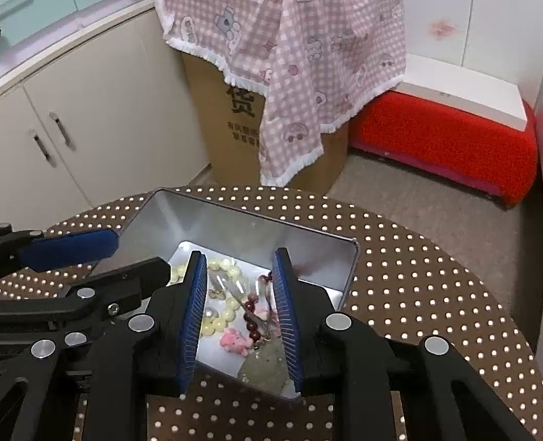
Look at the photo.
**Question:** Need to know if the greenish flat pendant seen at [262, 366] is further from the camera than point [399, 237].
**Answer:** nope

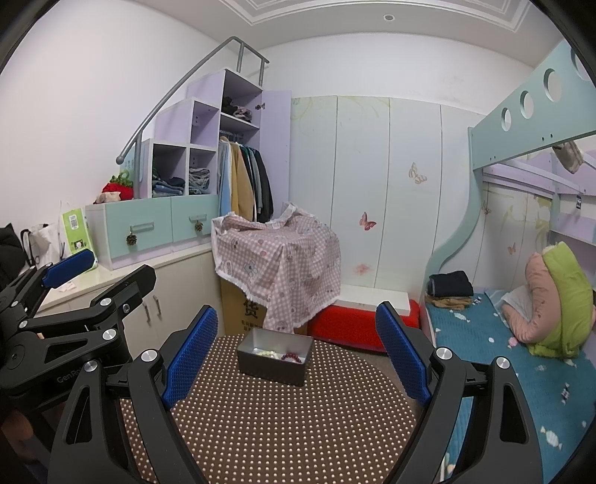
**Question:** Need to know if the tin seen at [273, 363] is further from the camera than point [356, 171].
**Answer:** nope

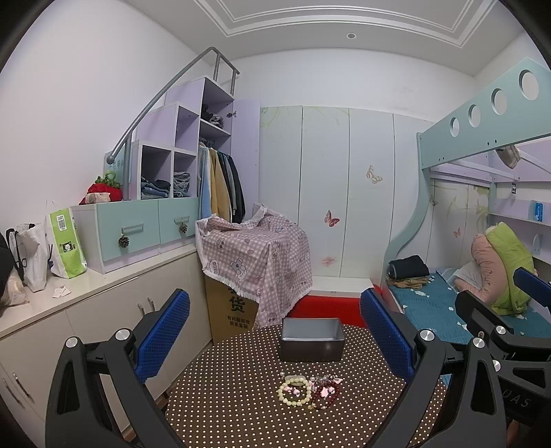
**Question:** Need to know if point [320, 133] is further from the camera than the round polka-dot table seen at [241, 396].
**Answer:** yep

